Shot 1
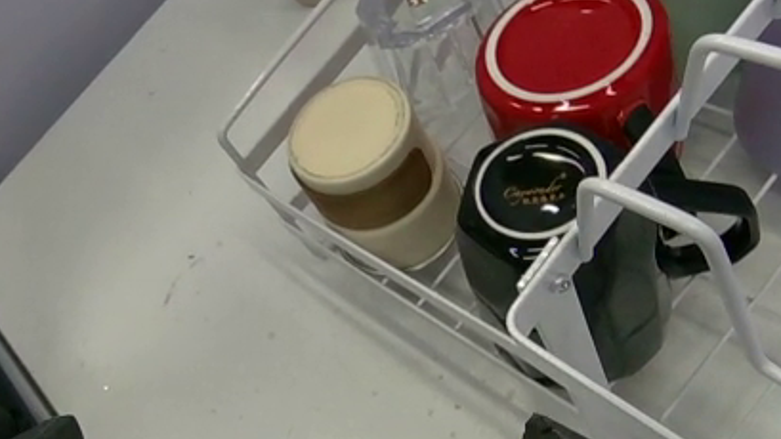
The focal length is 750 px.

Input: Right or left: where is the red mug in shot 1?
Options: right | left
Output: right
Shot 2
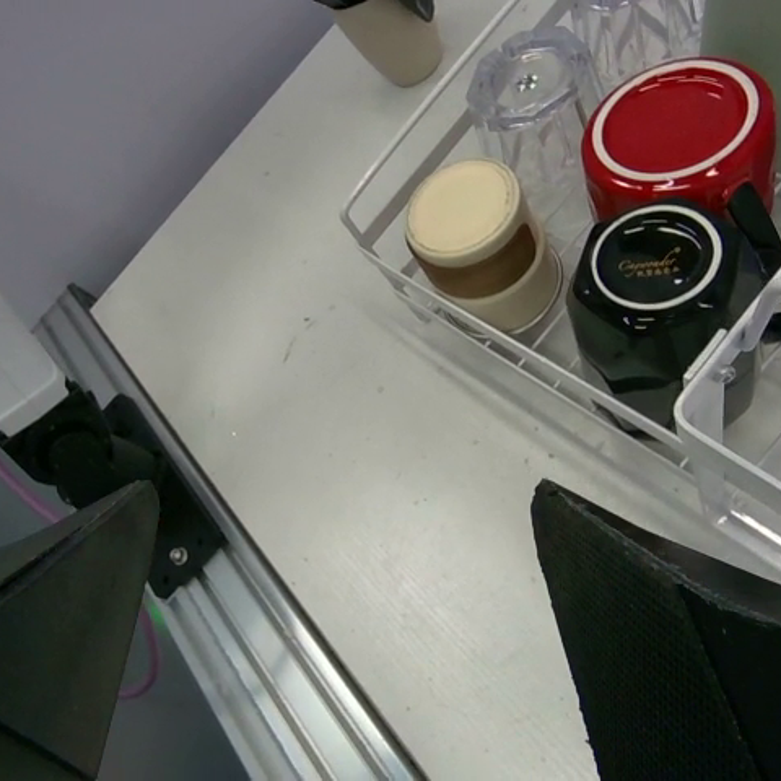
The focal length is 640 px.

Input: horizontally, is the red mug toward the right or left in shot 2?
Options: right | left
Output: right
